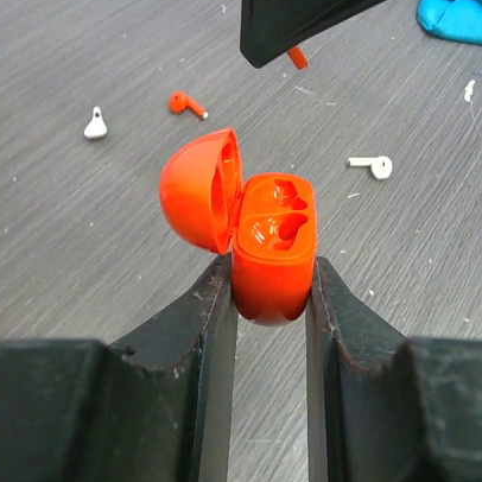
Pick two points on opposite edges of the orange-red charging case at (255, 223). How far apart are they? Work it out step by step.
Physical size ≈ 4.7 cm
Endpoints: (190, 142), (309, 290)
Size in the image = sqrt((309 - 190)^2 + (290 - 142)^2) = 190 px
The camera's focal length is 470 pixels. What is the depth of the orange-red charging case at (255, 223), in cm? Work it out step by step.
Depth = focal length * physical size / size in the image = 470 * 4.7 / 190 = 11.6 cm
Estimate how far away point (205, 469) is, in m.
0.083
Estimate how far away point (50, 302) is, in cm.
27.7
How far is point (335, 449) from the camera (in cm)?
7.2
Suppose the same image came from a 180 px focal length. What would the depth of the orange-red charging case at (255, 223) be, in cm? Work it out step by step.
Depth = focal length * physical size / size in the image = 180 * 4.7 / 190 = 4.5 cm
